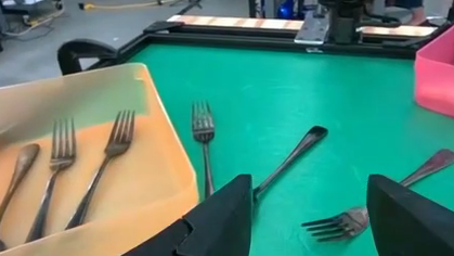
Query: What left-right shift would put the TCP in line with the dark grey fork at (118,143)?
[A] left: 7.3 inches
[B] right: 7.3 inches
Result: A
Query: Which way, and how far, should the hand shift sideways to be centered on the dark grey utensil at (29,152)?
[A] right: 10.9 inches
[B] left: 10.9 inches
Result: B
Query: If I'm looking through this camera, how far away is the dark grey utensil at (29,152)?
[A] 25.6 inches
[B] 44.9 inches
[C] 8.3 inches
[D] 14.6 inches
Result: D
